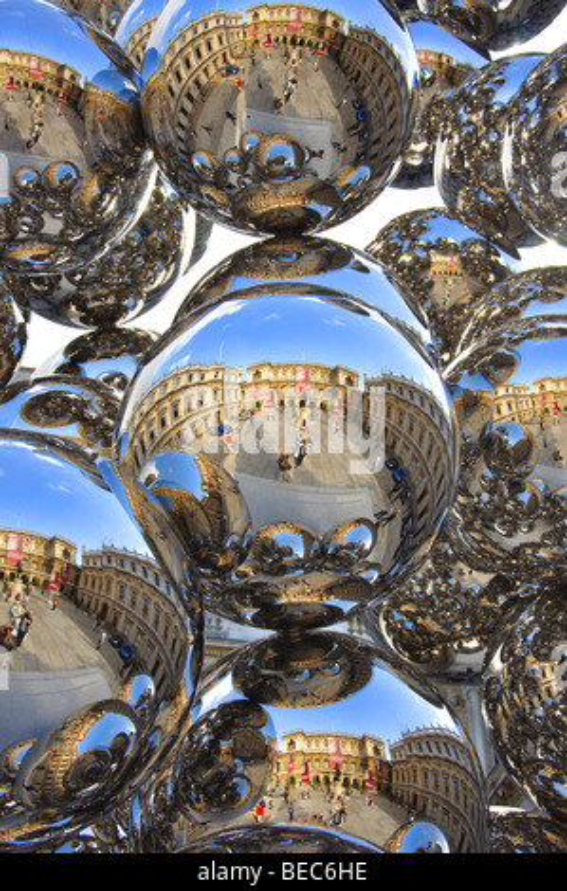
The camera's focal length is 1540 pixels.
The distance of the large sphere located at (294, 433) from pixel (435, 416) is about 1.5ft.
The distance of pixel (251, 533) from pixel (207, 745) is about 2.2ft.
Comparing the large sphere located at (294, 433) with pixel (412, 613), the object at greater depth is pixel (412, 613).
